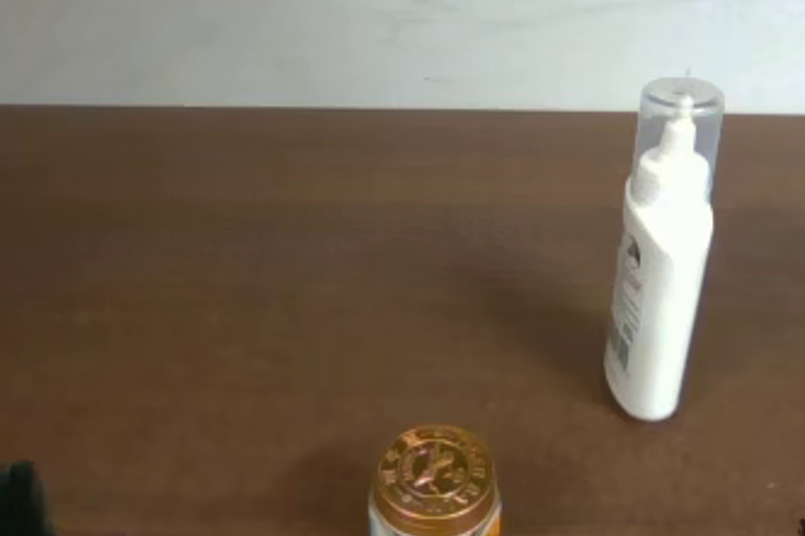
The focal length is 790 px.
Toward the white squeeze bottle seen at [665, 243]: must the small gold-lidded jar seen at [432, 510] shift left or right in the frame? right
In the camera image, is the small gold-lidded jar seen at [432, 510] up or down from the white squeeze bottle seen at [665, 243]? down
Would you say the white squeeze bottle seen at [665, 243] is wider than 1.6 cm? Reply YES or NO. YES
